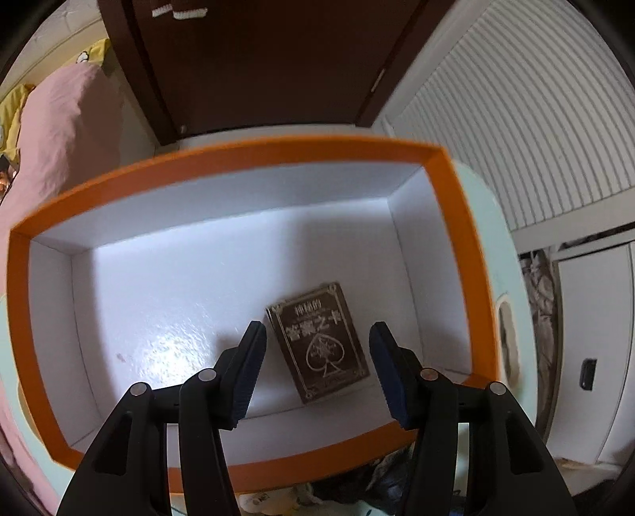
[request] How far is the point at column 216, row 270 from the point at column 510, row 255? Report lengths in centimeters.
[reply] 25.3 cm
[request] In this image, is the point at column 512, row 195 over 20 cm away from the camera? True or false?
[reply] True
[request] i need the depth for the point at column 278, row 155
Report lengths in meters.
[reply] 0.086 m
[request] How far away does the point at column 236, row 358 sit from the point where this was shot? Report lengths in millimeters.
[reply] 88 mm
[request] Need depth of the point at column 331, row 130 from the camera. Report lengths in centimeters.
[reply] 81.0 cm
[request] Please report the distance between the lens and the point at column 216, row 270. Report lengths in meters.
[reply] 0.131 m
